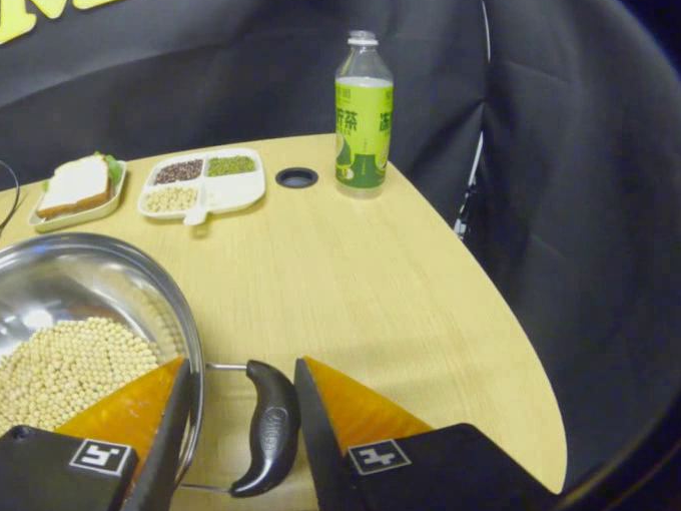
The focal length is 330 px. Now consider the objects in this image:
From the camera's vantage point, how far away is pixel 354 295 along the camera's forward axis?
0.274m

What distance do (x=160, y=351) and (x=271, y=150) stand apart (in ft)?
1.280

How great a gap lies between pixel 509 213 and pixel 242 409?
73.9 cm

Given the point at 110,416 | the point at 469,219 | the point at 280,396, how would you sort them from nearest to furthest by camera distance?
the point at 110,416 → the point at 280,396 → the point at 469,219

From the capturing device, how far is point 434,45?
1.794 ft

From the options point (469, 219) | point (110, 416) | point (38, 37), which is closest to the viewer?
point (110, 416)

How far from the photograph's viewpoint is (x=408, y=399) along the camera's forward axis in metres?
0.206

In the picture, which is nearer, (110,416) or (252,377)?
(110,416)

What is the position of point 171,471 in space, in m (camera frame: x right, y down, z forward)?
(-0.041, 0.073, 0.064)

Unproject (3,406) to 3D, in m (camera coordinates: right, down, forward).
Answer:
(-0.234, 0.142, 0.112)

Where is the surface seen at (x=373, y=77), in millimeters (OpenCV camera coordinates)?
(47, -196, 278)

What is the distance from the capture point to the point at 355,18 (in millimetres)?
489

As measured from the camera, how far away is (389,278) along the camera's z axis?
0.291 meters

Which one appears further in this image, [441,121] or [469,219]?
[469,219]

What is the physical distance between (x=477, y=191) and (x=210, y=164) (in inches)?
27.74

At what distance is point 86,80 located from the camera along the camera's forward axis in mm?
392

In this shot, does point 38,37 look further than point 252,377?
Yes

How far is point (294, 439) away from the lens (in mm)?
106

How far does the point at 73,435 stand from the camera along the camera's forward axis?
2.26 inches

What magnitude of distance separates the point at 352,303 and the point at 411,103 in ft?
1.919

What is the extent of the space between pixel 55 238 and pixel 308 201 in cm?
27.1

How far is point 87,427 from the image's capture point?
0.211 ft

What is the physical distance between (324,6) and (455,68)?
323 millimetres
